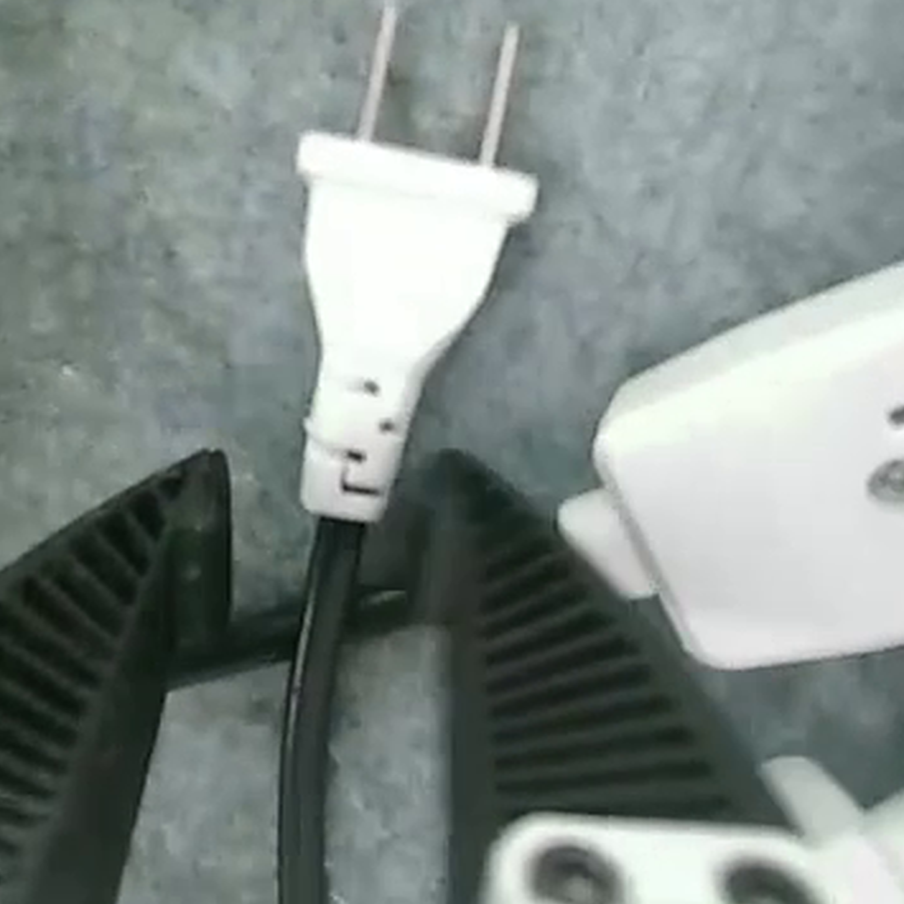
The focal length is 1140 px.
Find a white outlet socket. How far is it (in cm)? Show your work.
Location: (882, 449)
Edges: (813, 296), (900, 645)
Span in pixels = √((900 − 813)² + (645 − 296)²) = 360 px
Actual span ≈ 3.3 cm
Depth = focal length × actual span / span in pixels = 1140 × 3.3 / 360 = 10.4 cm
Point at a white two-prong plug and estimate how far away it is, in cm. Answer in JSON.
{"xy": [395, 243], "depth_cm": 11.5}
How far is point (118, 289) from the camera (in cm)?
12.8
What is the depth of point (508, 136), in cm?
12.5
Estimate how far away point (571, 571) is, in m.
0.11
